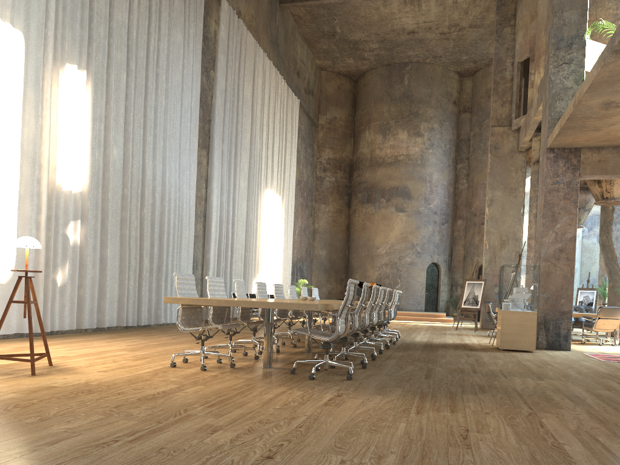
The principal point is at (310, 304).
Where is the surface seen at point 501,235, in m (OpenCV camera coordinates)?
(6.09, -2.21, 16.96)

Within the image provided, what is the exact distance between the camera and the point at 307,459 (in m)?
2.71

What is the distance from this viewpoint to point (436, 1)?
1905 centimetres

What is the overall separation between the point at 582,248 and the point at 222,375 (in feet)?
75.9

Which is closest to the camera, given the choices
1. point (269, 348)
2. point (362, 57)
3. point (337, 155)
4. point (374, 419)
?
point (374, 419)

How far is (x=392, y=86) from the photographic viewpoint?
24.2 meters

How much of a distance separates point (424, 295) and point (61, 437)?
2238cm

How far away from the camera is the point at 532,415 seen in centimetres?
403

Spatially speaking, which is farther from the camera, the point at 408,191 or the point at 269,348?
the point at 408,191

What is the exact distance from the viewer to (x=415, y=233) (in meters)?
24.1

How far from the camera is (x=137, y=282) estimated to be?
10.8 metres

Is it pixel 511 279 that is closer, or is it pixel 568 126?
pixel 568 126

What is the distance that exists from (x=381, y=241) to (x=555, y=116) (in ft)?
47.2

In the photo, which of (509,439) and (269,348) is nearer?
(509,439)

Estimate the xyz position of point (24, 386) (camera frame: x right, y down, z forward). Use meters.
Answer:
(-2.31, 0.66, 4.30)

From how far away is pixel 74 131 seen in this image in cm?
885

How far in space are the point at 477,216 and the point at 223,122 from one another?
45.9 feet

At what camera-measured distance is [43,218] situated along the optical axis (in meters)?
8.18

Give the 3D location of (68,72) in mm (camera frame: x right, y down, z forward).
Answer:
(-3923, -3764, 8652)

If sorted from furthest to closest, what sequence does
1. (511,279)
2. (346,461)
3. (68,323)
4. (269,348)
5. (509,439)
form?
(511,279), (68,323), (269,348), (509,439), (346,461)

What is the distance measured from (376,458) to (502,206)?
15.8 meters

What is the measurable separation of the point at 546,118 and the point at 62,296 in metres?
9.45

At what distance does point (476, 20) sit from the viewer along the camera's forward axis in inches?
795
